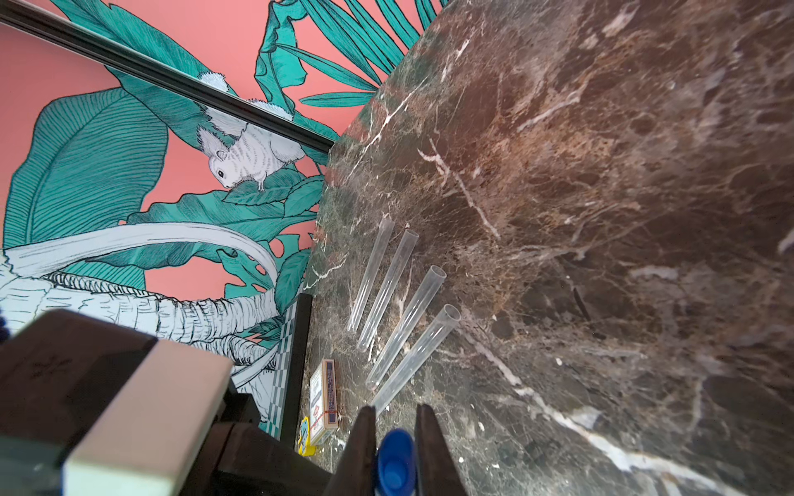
Q1. My fingers vs the tube at column 434, row 277: how far apart, left to right?
A1. 3.3 centimetres right

Q2. Relative to the claw's center line in the wrist camera, how far up or down is the small box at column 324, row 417?
A2. 24.8 centimetres down

Q3. How far is it, along the gripper's heading, from the fingertips to the small box?
A3. roughly 17.1 centimetres

Q4. distance gripper fingertips→the blue stopper?
A4. roughly 2.1 centimetres

Q5. is the small box left of the jaws
Answer yes or no.
A5. yes

